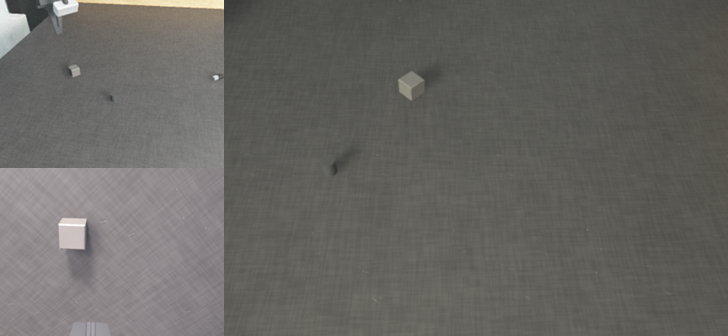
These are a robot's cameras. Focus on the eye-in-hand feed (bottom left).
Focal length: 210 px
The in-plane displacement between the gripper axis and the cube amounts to 0.022 metres left and 0.010 metres up.
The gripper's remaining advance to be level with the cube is 0.122 metres.
